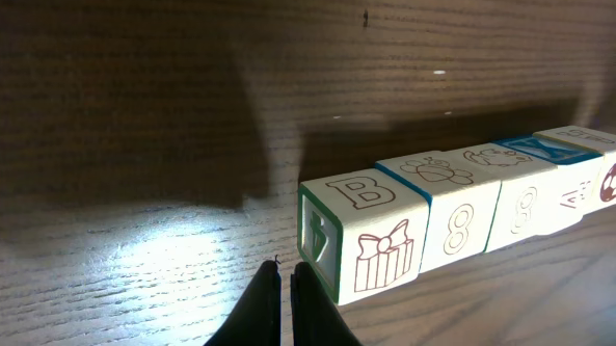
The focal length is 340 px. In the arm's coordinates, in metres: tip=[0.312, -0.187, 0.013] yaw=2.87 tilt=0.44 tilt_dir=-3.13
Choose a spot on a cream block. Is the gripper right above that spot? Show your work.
Cream block: pixel (460, 189)
Where the gripper would land: (254, 237)
Gap right in the image ≈ 0.056 m
Gap up in the image ≈ 0.021 m
Image right, in the arm's axes = (cos(yaw), sin(yaw)) = (cos(2.87), sin(2.87)) = (-0.963, 0.268)
Image up, in the arm's axes = (-sin(yaw), cos(yaw)) = (-0.268, -0.963)
Move = gap right × image right + gap up × image up = 0.056 × (-0.963, 0.268) + 0.021 × (-0.268, -0.963) = (-0.060, -0.005) m
Goal = tip + move = (0.312, -0.187) + (-0.060, -0.005) = (0.252, -0.192) m
Length of the move = √((-0.060)² + (-0.005)²) = 0.060 m
Lined up (within 0.02 m)? 0.060 ≥ 0.02, so no
